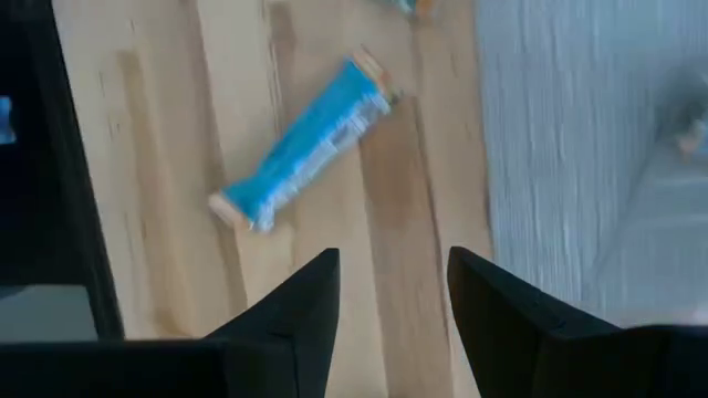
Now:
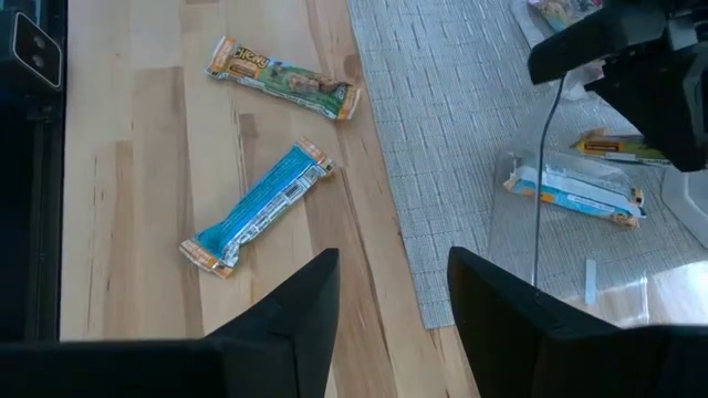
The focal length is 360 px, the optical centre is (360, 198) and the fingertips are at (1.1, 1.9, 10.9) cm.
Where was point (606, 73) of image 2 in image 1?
out of view
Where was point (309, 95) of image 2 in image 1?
out of view
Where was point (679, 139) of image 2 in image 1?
out of view
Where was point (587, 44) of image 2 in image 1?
out of view
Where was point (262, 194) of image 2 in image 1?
[303, 138]
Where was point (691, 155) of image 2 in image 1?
out of view
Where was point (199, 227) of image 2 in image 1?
[230, 176]
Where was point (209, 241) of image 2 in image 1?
[240, 201]
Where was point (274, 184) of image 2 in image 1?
[319, 126]
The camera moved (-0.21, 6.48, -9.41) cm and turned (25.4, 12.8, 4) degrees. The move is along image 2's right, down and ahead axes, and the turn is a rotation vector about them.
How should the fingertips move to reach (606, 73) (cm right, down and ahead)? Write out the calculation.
In image 1: out of view, so can't triangulate
Estimated depth ≈ 21.7 cm
Right of the camera ≈ 15.1 cm
Down from the camera ≈ -7.7 cm
From the fingertips = (right, down, depth) - fingertips = (15.1, -7.7, 21.7) - (1.1, 1.9, 10.9) = (14.0, -9.6, 10.8) cm
Between the fingers? no
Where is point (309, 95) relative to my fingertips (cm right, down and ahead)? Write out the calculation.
In image 1: out of view, so can't triangulate
Estimated depth ≈ 32.0 cm
Right of the camera = (x - centre x) * depth / focal length = (309 - 360) * 32.0 / 360 = -4.5 cm
Down from the camera = (y - centre y) * depth / focal length = (95 - 198) * 32.0 / 360 = -9.2 cm
From the fingertips = (right, down, depth) - fingertips = (-4.5, -9.2, 32.0) - (1.1, 1.9, 10.9) = (-5.6, -11.1, 21.1) cm
Between the fingers? no
